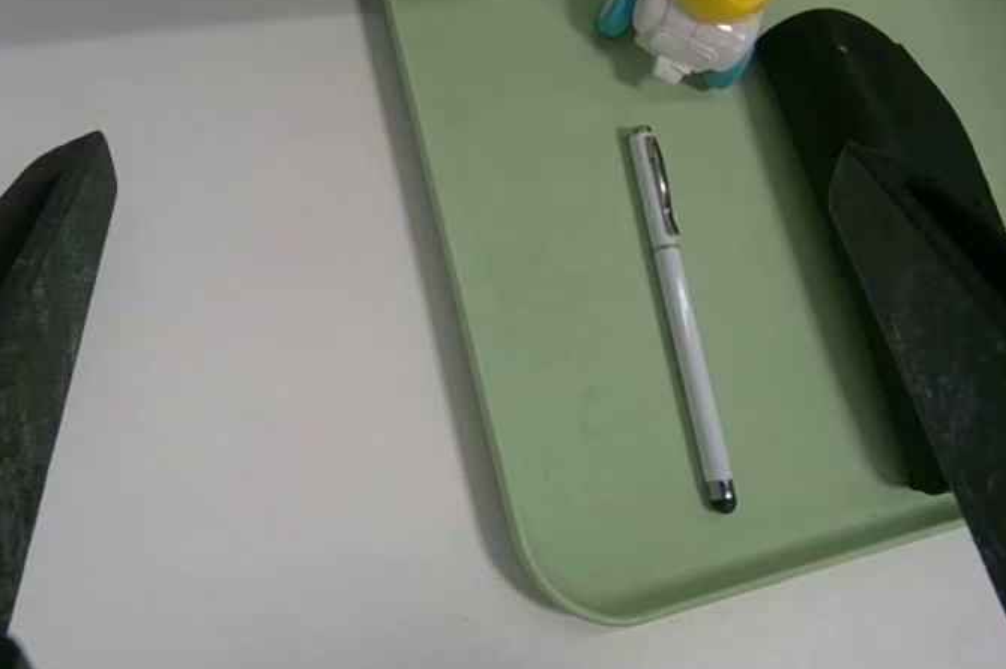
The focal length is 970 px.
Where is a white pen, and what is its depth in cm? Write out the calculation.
Location: (646, 158)
Opposite edges: (640, 127), (724, 512)
Span in the image = sqrt((724 - 640)^2 + (512 - 127)^2) = 394 px
Real span: about 13.8 cm
Depth = focal length * real span / span in the image = 970 * 13.8 / 394 = 34.0 cm
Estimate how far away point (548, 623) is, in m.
0.303
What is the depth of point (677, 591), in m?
0.313
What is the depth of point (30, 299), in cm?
9.3
